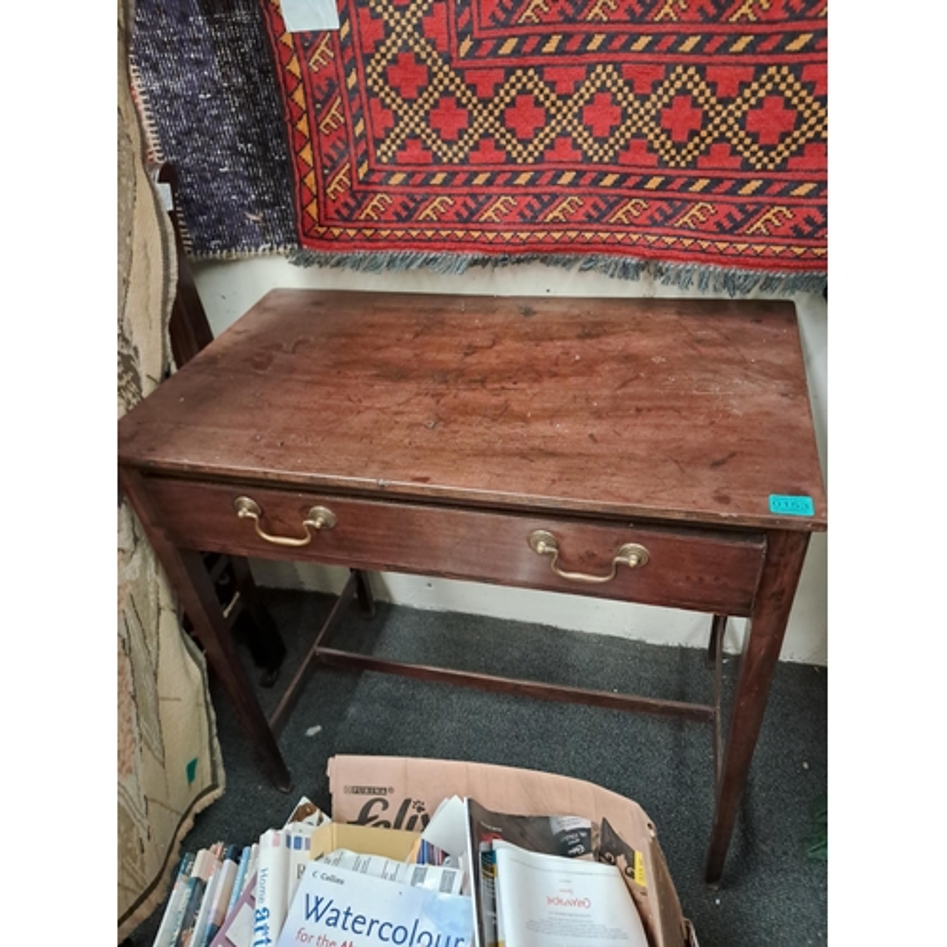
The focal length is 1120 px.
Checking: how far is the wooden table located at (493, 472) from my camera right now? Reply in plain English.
From the lens, the wooden table located at (493, 472) is about 133 cm away.
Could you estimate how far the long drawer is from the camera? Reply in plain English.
The depth of the long drawer is 139 cm.
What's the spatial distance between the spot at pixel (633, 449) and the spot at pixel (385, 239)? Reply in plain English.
In the real scene, the spot at pixel (633, 449) and the spot at pixel (385, 239) are separated by 57 cm, point to point.
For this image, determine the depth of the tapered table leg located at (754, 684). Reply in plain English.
The estimated depth of the tapered table leg located at (754, 684) from the camera is 143 cm.
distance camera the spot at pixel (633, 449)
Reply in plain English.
The spot at pixel (633, 449) sits 135 cm from the camera.
